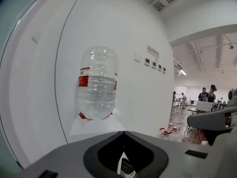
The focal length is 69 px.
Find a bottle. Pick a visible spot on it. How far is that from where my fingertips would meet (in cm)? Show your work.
Where the fingertips would meet: pixel (127, 127), depth ≈ 11.0 cm
Bottle: pixel (97, 83), depth ≈ 34.5 cm
Ahead = object depth − fingertip depth = 34.5 − 11.0 = 23.5 cm
Right of the fingertips ≈ -14.4 cm
Down from the fingertips ≈ -11.8 cm
Straight-line distance = √(ahead² + right² + down²) = √(23.5² + (-14.4)² + (-11.8)²) = 30.0 cm
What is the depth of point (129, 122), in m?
0.761
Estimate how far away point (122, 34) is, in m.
0.621
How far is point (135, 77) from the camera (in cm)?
74.9
